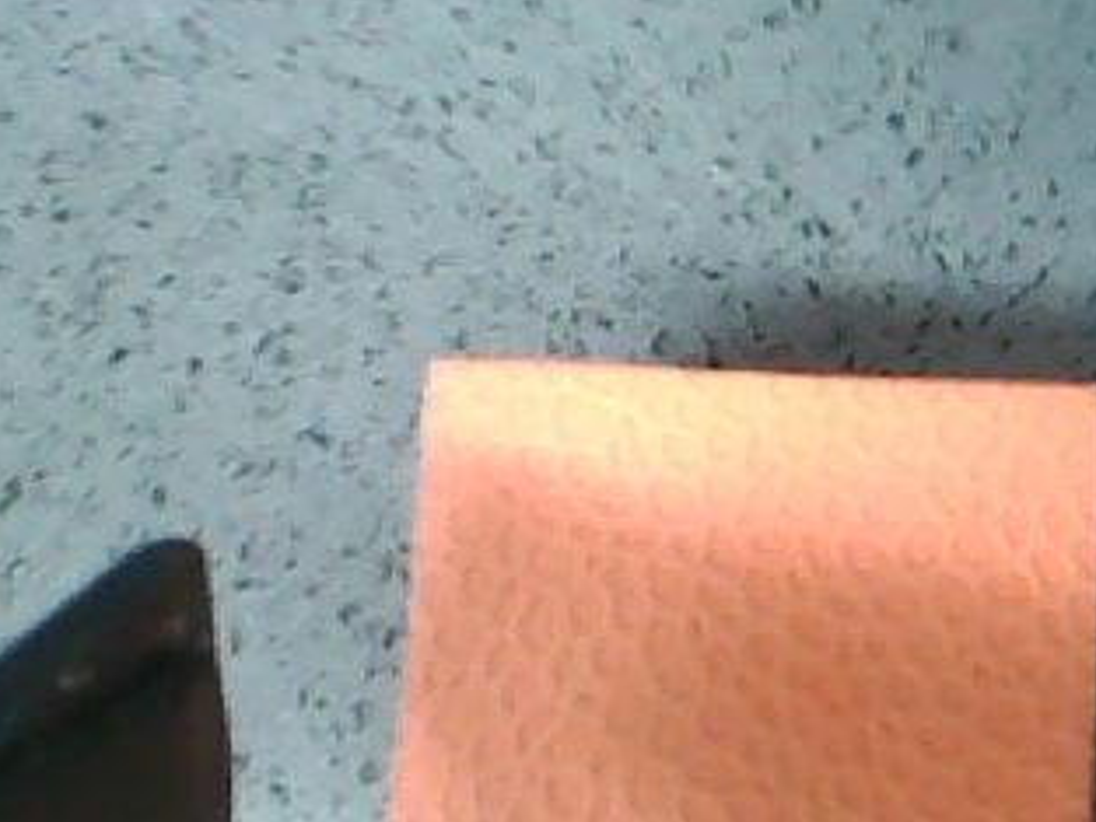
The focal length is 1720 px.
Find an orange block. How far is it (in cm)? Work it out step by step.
Pixel: (747, 781)
Opposite edges: (405, 704), (1094, 733)
Apparent span = √((1094 - 405)² + (733 - 704)²) = 690 px
Actual span ≈ 5.7 cm
Depth = focal length × actual span / apparent span = 1720 × 5.7 / 690 = 14.2 cm
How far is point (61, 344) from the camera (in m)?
0.22
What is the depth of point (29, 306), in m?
0.22
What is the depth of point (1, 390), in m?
0.22
